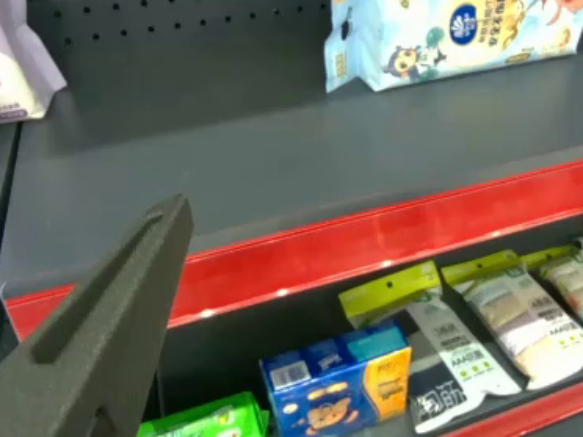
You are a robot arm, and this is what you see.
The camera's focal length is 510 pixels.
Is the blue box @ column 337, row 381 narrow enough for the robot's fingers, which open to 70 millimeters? no
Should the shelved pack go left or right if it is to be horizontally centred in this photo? left
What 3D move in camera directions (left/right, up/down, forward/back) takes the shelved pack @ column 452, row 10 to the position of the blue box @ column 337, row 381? 95 millimeters to the left, 334 millimeters down and 154 millimeters forward
